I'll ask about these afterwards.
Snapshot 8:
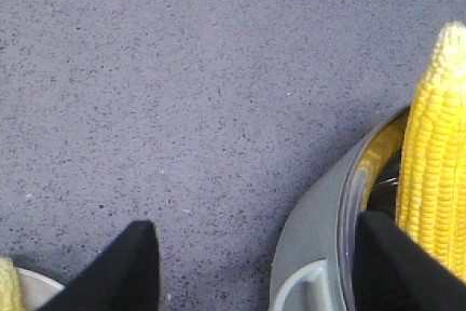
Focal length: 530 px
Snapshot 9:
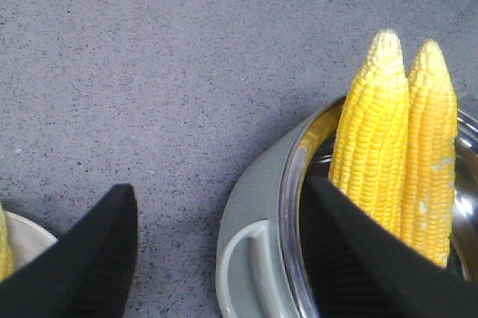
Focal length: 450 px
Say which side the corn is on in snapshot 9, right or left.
right
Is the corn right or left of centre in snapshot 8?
right
